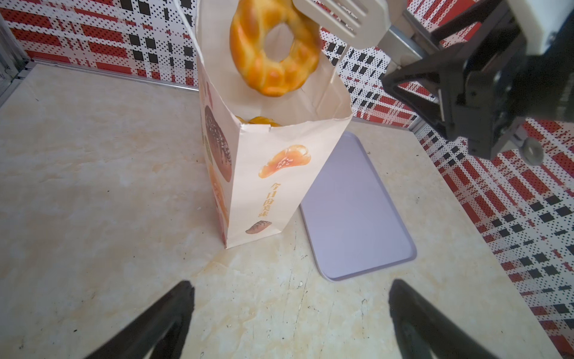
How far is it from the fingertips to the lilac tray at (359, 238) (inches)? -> 15.4 in, roughly.
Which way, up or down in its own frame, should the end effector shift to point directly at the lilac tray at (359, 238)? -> It's down in the gripper's frame.
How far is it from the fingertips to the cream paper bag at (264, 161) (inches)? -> 4.5 in, roughly.
